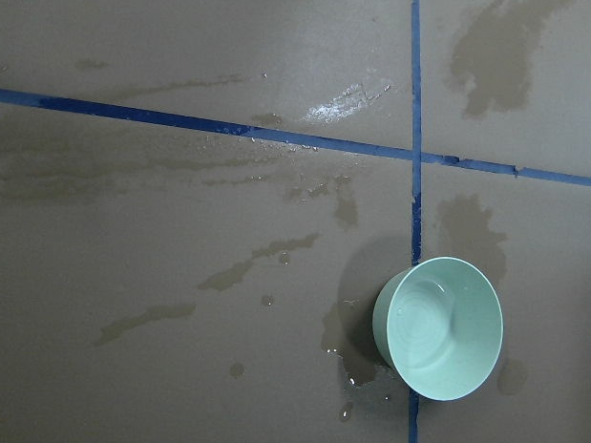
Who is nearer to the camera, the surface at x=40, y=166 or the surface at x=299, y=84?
That would be the surface at x=40, y=166.
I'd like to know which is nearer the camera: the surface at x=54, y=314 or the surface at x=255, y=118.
the surface at x=54, y=314
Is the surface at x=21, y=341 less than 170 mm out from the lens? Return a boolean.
False
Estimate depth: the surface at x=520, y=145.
About 482 mm from the camera.
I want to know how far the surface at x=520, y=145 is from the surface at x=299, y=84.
roughly 259 mm
